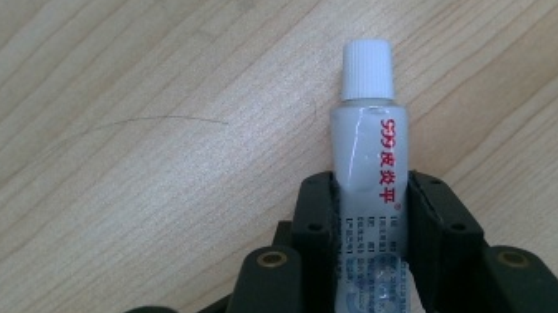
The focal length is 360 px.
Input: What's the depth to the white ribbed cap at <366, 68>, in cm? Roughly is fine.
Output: 8 cm
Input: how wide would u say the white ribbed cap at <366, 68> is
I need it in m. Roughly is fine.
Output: 0.01 m
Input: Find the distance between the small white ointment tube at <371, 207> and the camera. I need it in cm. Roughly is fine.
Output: 9 cm
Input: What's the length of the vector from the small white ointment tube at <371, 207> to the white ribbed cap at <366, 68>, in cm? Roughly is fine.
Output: 3 cm
